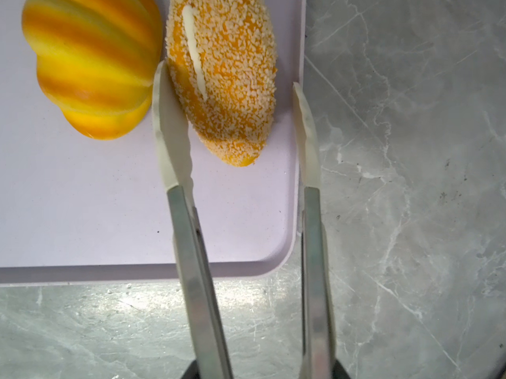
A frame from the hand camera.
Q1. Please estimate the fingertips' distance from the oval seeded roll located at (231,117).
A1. 11.6 cm

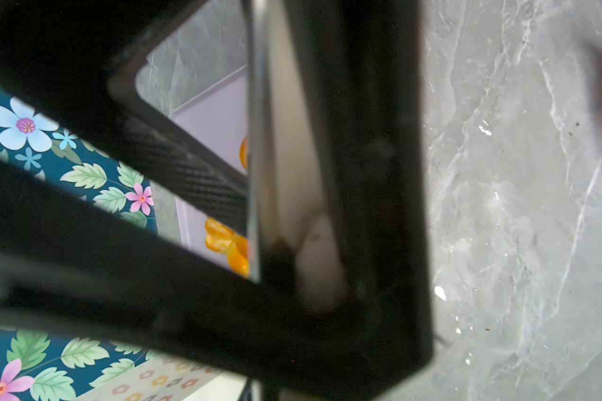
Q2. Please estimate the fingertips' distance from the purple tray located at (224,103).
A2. 44.3 cm

